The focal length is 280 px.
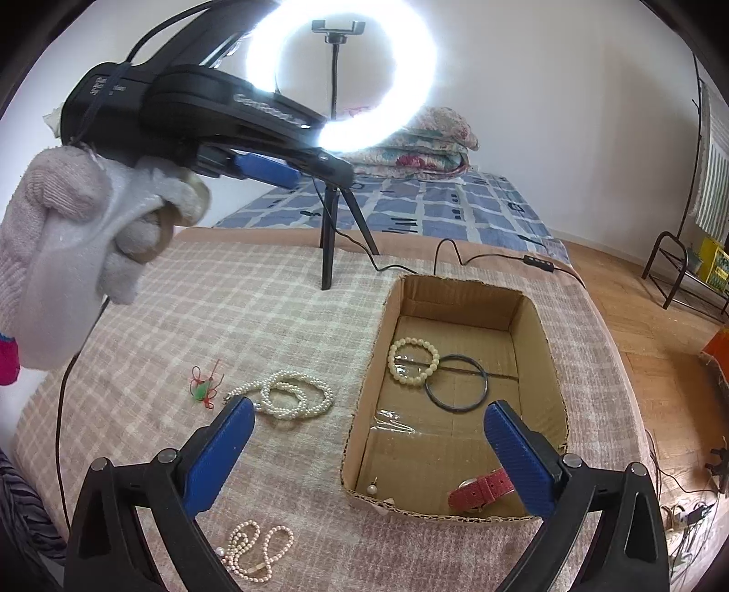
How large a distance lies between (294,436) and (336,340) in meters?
0.133

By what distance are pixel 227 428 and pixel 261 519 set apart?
0.175 m

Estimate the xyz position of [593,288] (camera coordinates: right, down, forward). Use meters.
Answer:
(1.097, -0.138, 1.023)

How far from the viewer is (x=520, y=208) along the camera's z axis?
0.850m

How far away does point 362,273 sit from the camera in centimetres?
46.0

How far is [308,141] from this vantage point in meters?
0.107

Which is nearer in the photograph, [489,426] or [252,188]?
[489,426]

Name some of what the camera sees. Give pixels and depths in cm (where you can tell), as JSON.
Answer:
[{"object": "cardboard box", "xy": [553, 410], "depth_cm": 20.2}, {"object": "pearl earring", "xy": [372, 488], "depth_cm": 20.3}, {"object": "dark bangle", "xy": [457, 384]}, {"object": "checked blanket", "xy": [227, 310], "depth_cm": 39.2}, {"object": "little red-and-green charm", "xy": [204, 387], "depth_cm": 28.4}, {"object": "bead bracelet", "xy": [413, 361]}]

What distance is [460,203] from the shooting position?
810 millimetres

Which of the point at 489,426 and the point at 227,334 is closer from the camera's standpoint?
the point at 489,426

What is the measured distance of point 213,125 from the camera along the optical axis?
86 millimetres

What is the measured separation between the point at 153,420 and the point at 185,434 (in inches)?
2.24

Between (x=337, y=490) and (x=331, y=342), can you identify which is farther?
(x=331, y=342)

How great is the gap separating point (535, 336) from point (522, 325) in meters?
0.035

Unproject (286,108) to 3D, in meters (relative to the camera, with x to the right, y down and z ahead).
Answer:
(-0.035, -0.090, 0.093)

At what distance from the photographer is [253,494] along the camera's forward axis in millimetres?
199

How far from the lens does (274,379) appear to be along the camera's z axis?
0.289 m

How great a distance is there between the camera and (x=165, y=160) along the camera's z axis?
0.093 meters
